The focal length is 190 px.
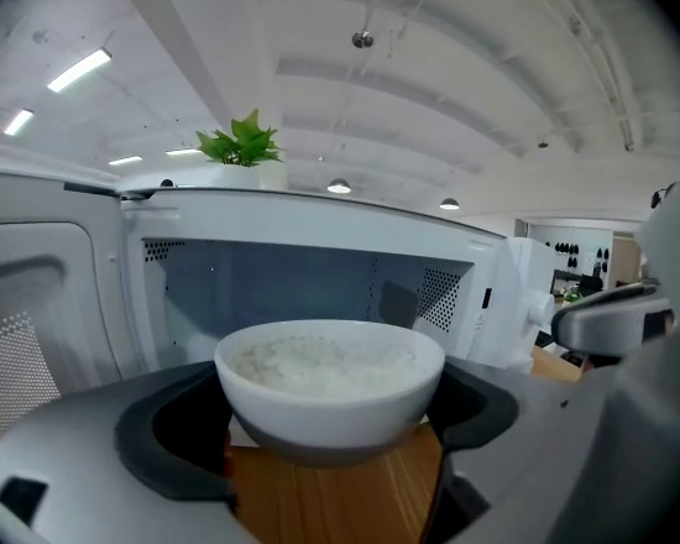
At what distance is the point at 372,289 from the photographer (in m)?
0.388

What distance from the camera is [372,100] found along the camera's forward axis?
2.643m

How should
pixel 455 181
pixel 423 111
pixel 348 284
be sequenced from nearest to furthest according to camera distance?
pixel 348 284 → pixel 423 111 → pixel 455 181

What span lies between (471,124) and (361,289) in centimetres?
466.3

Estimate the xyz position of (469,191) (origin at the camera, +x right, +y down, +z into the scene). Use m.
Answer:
(3.941, -2.449, 4.835)

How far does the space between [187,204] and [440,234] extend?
188 millimetres

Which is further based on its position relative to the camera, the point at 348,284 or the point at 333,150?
the point at 333,150

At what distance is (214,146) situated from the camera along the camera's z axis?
0.155 metres

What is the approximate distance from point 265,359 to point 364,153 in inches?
204.27

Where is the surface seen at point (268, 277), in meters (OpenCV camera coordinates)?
(-0.144, 0.011, 0.363)

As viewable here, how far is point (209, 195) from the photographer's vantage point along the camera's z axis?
0.098 meters

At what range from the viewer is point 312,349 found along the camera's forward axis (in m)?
0.098

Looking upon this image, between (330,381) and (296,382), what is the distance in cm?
1.6

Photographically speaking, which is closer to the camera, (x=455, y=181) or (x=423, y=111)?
(x=423, y=111)

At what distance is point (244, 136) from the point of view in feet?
0.524

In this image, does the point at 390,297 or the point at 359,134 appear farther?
the point at 359,134

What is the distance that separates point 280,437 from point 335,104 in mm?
4167

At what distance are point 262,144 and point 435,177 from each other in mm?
6287

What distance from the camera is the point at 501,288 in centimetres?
16.8

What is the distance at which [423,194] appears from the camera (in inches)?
226.77

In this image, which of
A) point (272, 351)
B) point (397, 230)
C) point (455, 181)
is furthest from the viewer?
point (455, 181)

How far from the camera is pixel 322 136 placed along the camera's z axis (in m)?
3.679

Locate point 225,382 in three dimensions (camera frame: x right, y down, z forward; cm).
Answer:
(-4.4, 4.4, 5.9)
